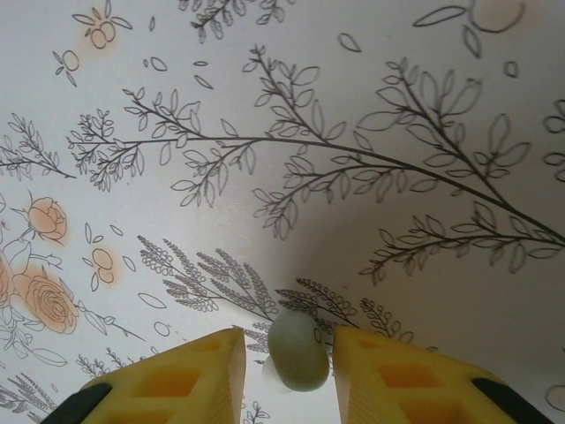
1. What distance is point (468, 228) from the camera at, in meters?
0.077 meters
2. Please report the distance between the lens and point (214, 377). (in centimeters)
6.5 centimeters
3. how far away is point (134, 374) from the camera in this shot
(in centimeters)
6.7 centimeters
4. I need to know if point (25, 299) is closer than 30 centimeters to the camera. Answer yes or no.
yes
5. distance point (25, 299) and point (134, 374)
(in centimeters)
11.2 centimeters
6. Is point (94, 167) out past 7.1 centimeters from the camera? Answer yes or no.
yes
